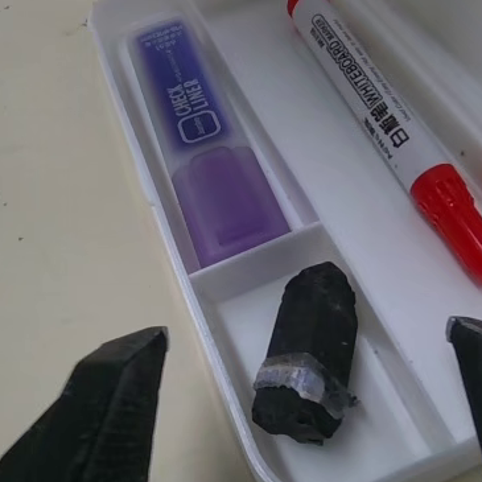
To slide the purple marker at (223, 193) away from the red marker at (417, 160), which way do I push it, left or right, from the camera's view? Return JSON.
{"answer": "left"}

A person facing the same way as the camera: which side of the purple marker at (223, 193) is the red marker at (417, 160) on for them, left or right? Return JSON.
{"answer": "right"}

